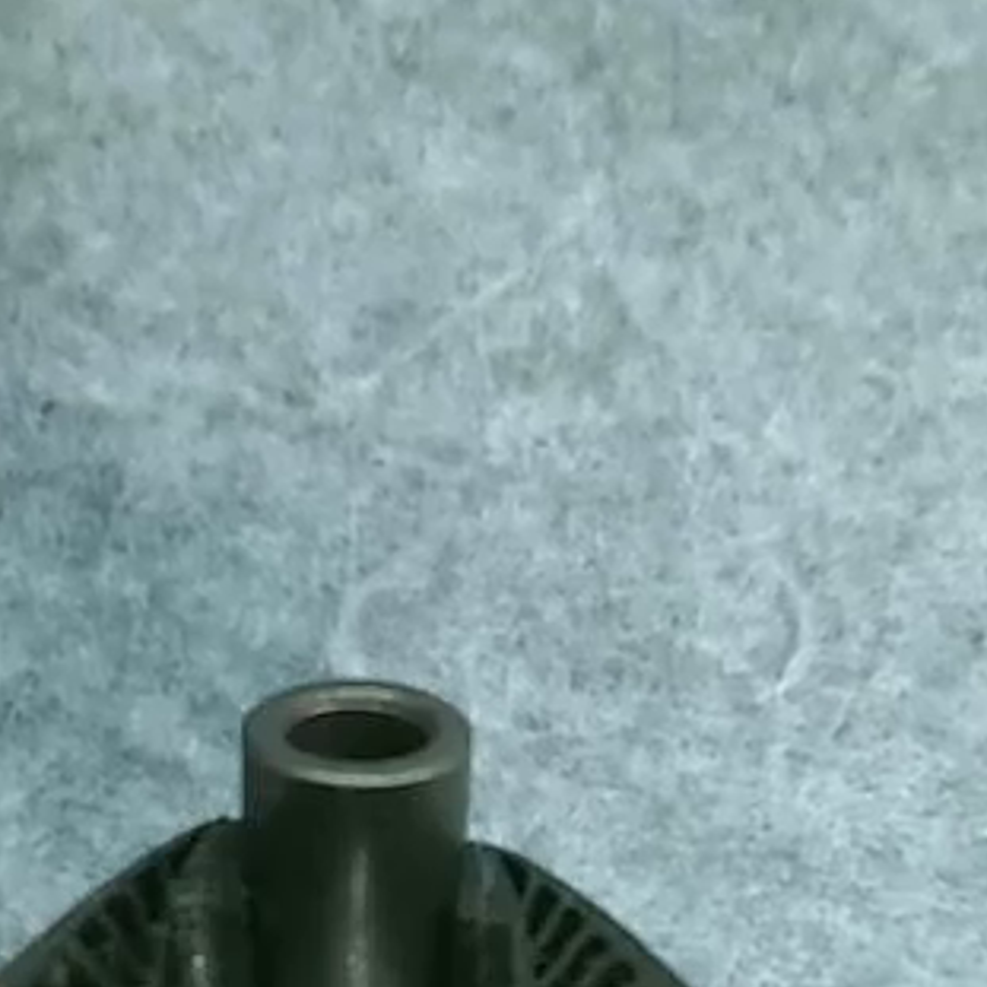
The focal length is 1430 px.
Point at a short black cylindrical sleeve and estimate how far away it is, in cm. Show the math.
Position in the image: (357, 921)
Edge pixels: (249, 915), (452, 915)
Span in pixels = 452 - 249 = 203 px
Physical span: about 1.6 cm
Distance from the camera = focal length * physical span / span in pixels = 1430 * 1.6 / 203 = 11.3 cm
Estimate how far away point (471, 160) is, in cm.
17.7
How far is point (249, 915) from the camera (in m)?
0.116
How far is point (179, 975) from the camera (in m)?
0.109
